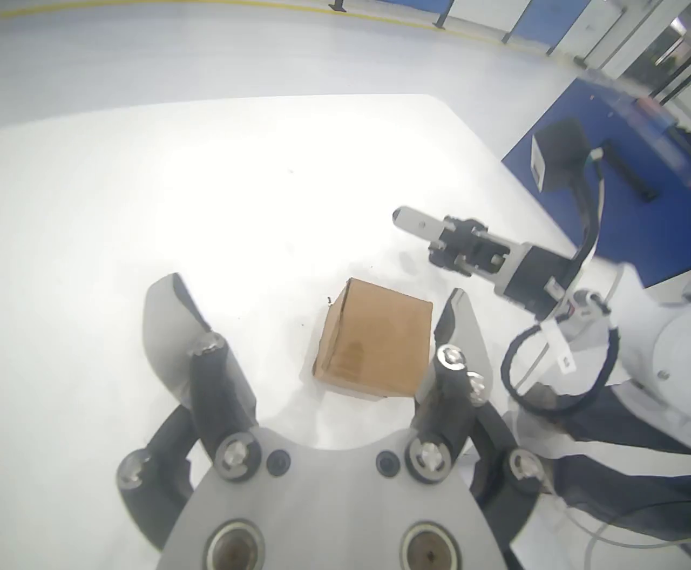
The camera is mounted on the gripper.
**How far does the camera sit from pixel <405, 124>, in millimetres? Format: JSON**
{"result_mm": 515}

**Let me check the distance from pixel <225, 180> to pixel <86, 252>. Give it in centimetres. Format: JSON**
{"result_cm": 17.6}

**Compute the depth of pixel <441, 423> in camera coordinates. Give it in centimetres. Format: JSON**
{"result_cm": 7.0}

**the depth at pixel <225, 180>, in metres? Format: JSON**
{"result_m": 0.339}

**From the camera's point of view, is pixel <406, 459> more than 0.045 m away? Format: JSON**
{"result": true}

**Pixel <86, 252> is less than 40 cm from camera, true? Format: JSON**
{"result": true}

